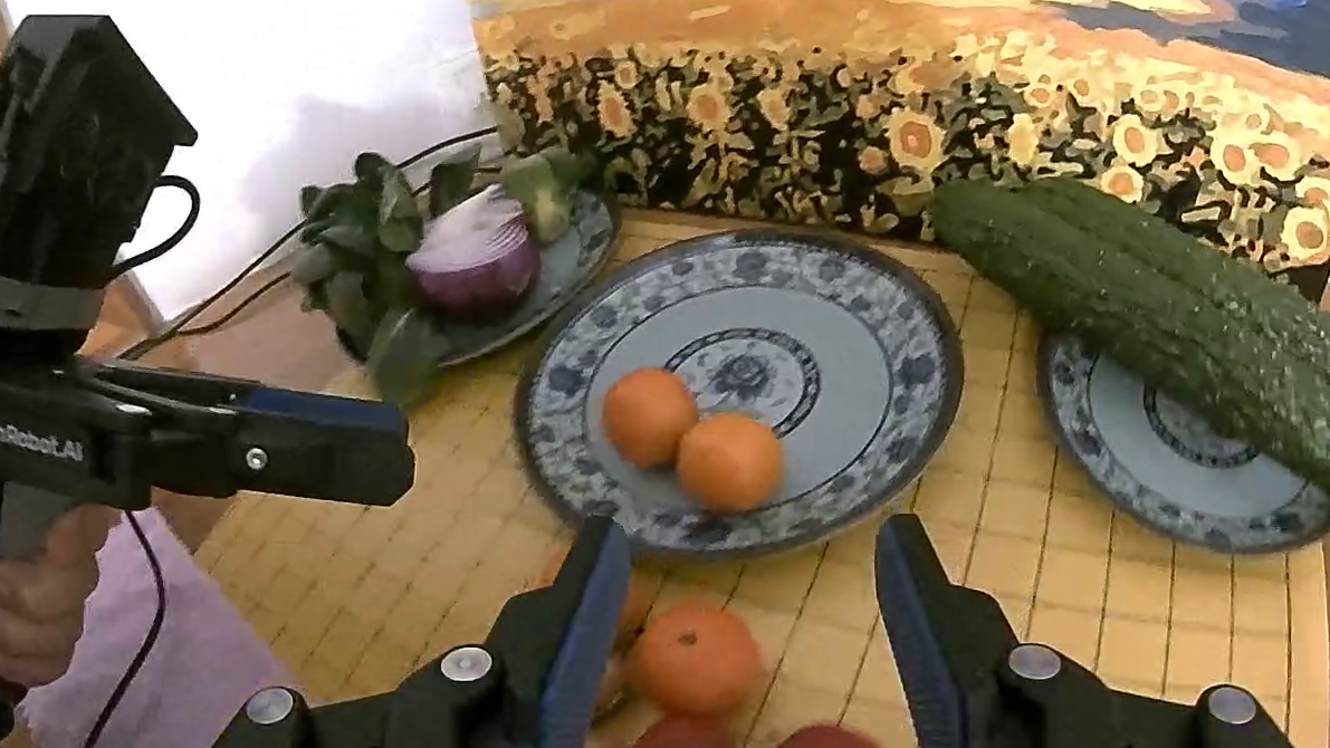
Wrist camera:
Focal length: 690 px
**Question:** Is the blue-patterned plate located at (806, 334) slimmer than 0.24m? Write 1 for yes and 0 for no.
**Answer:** 1

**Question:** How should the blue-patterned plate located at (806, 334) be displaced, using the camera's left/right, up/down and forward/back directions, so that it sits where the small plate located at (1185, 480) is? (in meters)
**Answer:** 0.132 right, 0.053 down and 0.082 back

